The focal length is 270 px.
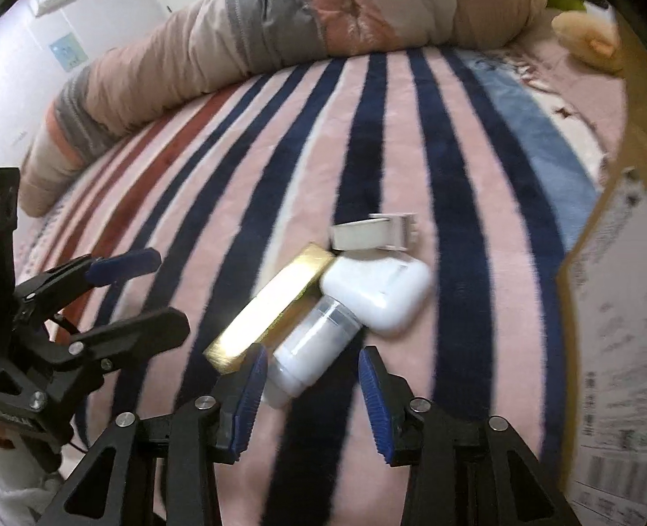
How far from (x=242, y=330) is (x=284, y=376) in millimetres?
35

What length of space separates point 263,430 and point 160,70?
0.612 metres

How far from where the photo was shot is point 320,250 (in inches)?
5.99

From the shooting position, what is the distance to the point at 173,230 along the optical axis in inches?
8.63

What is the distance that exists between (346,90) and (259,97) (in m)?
0.153

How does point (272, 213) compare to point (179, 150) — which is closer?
point (272, 213)

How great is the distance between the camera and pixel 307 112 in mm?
283

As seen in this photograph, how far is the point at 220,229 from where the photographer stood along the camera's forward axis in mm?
201

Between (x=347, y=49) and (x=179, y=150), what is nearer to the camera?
(x=179, y=150)

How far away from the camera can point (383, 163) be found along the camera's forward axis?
19.7 cm

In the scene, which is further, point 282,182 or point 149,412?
point 282,182

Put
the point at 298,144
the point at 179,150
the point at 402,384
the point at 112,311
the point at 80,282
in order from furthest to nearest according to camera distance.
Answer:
the point at 179,150, the point at 298,144, the point at 112,311, the point at 80,282, the point at 402,384

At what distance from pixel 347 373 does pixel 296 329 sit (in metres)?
0.032

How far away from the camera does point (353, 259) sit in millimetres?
138

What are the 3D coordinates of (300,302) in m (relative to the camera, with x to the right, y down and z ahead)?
(-0.012, 0.020, 0.142)

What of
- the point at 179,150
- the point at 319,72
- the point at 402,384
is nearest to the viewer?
the point at 402,384

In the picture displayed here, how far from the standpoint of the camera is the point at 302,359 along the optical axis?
0.382 feet

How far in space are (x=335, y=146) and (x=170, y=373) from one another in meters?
0.218

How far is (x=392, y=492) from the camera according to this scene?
84 millimetres

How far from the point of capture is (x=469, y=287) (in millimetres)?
129

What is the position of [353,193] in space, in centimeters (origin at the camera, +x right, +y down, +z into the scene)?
(2.1, -4.9, 18.7)

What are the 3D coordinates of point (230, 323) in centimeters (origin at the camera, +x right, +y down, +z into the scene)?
(-5.5, 3.5, 15.4)

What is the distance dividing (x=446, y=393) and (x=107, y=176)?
1.991 feet
